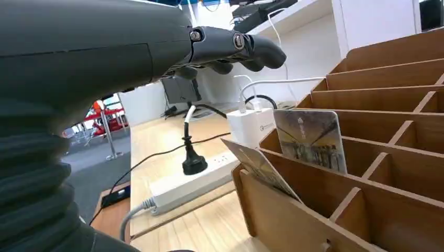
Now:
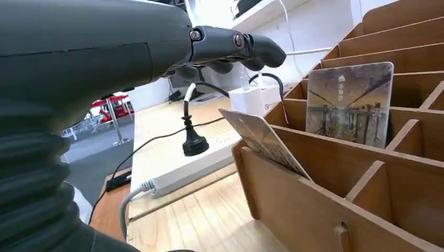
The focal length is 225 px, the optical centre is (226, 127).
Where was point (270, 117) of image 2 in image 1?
[265, 143]
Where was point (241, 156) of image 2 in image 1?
[240, 178]
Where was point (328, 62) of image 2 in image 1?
[316, 94]
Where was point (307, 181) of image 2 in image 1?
[298, 204]
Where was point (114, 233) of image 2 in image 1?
hidden
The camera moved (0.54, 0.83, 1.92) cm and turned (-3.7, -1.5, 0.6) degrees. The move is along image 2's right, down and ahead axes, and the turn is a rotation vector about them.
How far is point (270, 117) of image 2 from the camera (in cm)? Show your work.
In image 1: (265, 143)
Lens distortion: small
Corrected for the turn = (265, 143) rotated by (3.7, 1.5, -0.6) degrees = (271, 128)
Disparity in y = 128 - 117 = 11 px
Pixels from centre = 128 - 127 = 1 px
Depth = (focal length × move down - pixels from centre × move ahead) / disparity = (225 × 0.83 - 1 × 1.92) / 11 = (186.75 - 1.92) / 11 = 184.83 / 11 = 16.8 cm
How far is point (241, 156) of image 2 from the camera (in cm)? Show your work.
In image 1: (240, 178)
Lens distortion: small
Corrected for the turn = (240, 178) rotated by (3.7, 1.5, -0.6) degrees = (246, 163)
Disparity in y = 163 - 156 = 7 px, too small to triangulate
Estimated depth ≈ 16.5 cm
